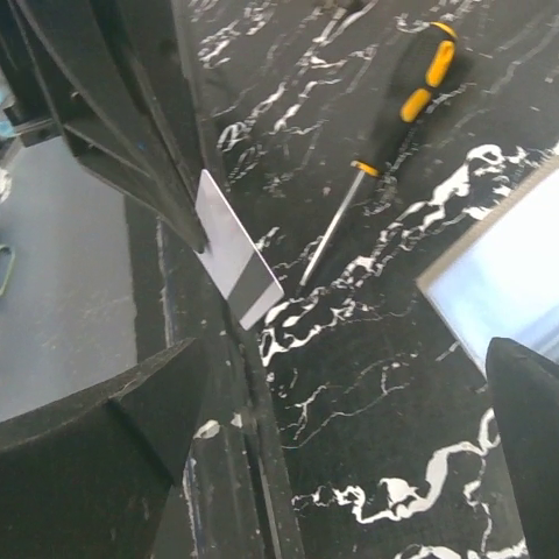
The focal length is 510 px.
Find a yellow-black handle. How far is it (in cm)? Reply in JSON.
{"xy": [429, 55], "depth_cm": 31.2}
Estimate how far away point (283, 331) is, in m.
0.365
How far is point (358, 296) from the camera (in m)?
0.330
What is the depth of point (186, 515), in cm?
37.9
